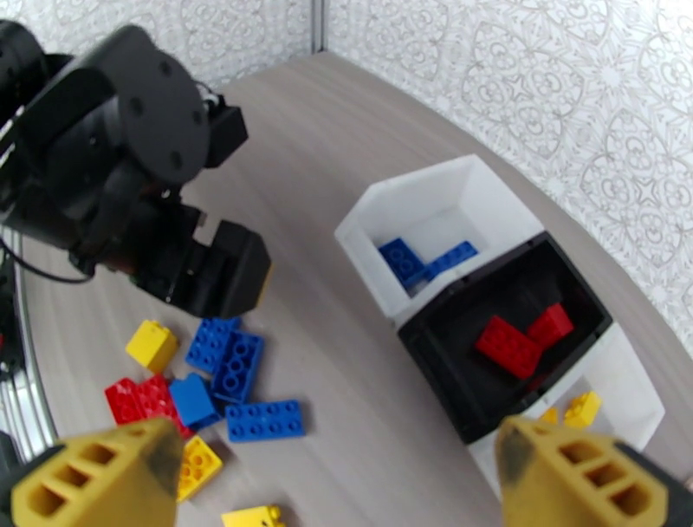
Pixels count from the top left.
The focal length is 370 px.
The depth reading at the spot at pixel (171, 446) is 8 centimetres.
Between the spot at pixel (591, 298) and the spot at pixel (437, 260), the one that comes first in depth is the spot at pixel (591, 298).
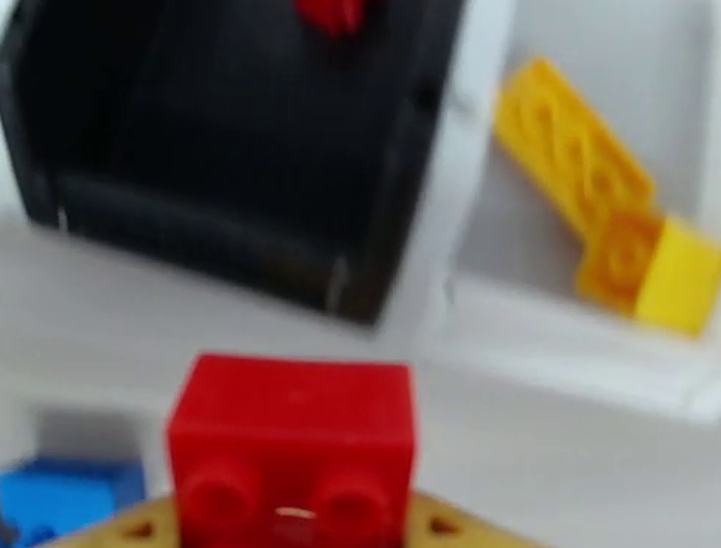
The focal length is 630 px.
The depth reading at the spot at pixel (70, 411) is 21 centimetres.
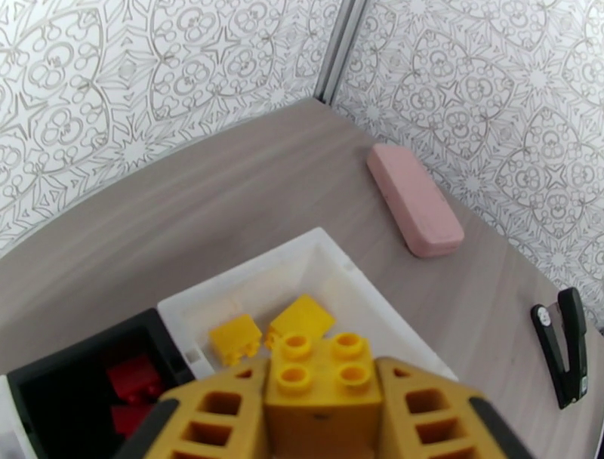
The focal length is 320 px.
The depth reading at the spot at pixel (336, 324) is 22 centimetres.
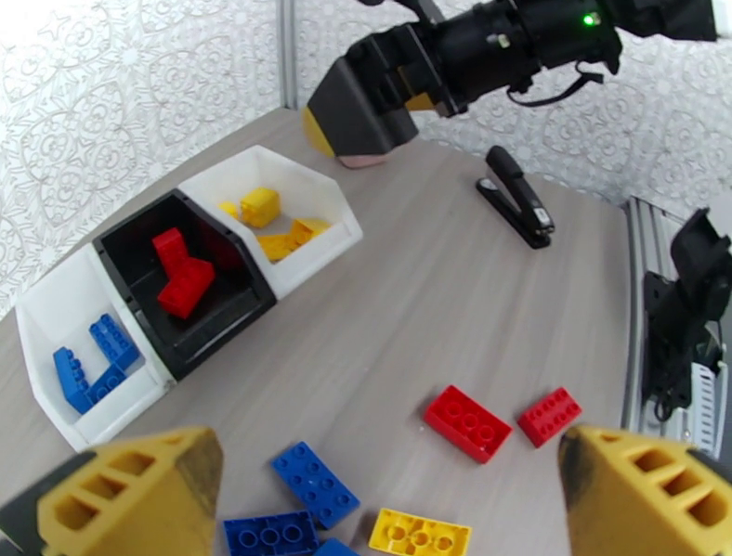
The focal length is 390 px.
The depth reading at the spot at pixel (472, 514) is 24 centimetres.
